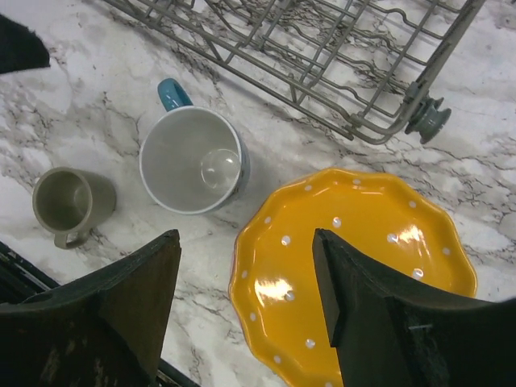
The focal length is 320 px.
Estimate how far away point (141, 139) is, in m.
0.353
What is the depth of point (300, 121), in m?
0.328
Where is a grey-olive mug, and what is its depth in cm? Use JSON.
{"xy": [72, 199], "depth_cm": 34.4}
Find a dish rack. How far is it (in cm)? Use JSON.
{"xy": [343, 60], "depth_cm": 32.2}
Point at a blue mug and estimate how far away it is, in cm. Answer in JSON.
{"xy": [194, 155], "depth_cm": 31.7}
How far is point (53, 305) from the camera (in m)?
0.065
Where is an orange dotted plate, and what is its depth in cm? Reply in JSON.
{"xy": [373, 210], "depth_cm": 27.1}
